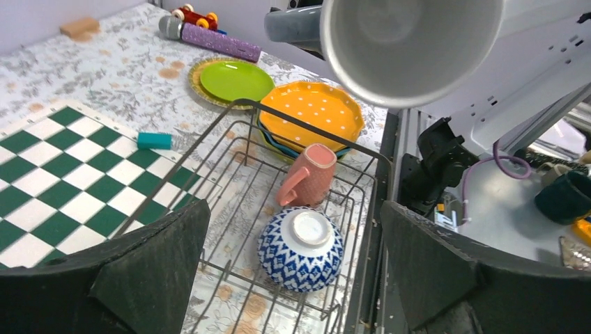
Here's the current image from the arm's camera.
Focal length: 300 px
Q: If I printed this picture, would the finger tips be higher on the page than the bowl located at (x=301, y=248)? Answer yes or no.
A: Yes.
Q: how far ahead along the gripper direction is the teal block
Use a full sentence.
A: The approach-axis offset between the TCP and the teal block is 10.3 inches.
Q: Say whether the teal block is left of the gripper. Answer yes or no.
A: Yes.
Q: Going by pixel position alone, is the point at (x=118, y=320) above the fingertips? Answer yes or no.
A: No.
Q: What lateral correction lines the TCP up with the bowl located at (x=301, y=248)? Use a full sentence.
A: Measured left/right from the fingertips, the bowl sits 0.3 inches right.
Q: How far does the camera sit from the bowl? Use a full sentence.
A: From where the picture was taken, the bowl is about 13.8 inches away.
